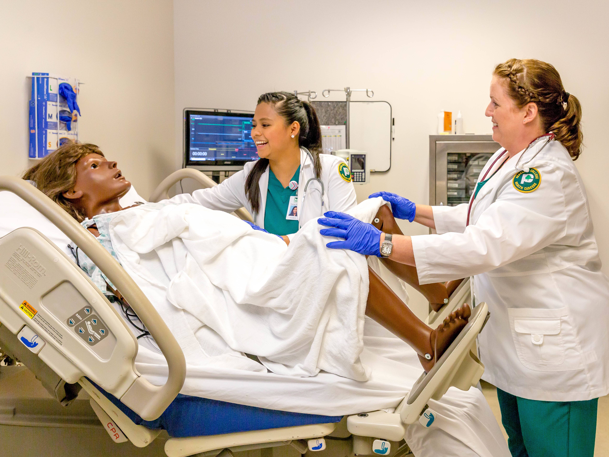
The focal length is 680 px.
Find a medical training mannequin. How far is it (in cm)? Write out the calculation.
Location: (106, 188)
Edges: (34, 167), (458, 329)
Size in the image = √((458 − 34)² + (329 − 167)²) = 454 px
True size ≈ 149.2 cm
Depth = focal length × true size / size in the image = 680 × 149.2 / 454 = 223.5 cm
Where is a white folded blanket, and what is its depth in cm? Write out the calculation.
Location: (248, 289)
Edges: (111, 239), (362, 331)
Size in the image = √((362 − 111)² + (331 − 239)²) = 267 px
True size ≈ 71.3 cm
Depth = focal length × true size / size in the image = 680 × 71.3 / 267 = 181.6 cm
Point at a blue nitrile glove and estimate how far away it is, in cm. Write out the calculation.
Location: (351, 233)
Edges: (318, 219), (379, 246)
Size in the image = √((379 − 318)² + (246 − 219)²) = 67 px
True size ≈ 17.2 cm
Depth = focal length × true size / size in the image = 680 × 17.2 / 67 = 174.6 cm
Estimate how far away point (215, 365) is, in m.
1.752
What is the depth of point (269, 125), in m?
2.668
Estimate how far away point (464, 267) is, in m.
1.785
